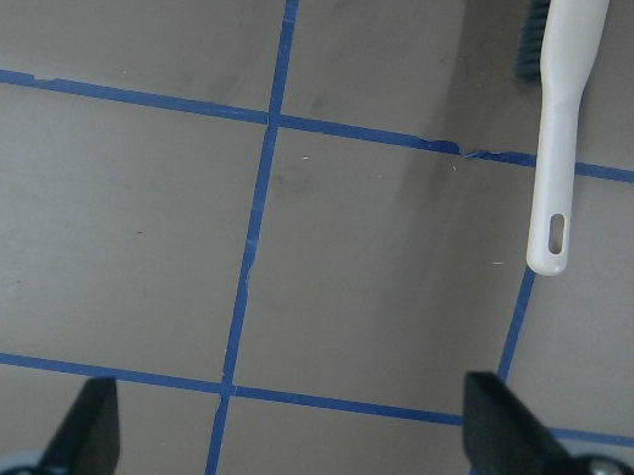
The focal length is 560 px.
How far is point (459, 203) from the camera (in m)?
0.468
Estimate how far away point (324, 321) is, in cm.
48.6
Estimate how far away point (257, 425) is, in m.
0.503
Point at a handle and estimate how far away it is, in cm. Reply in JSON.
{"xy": [553, 187], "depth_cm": 38.9}
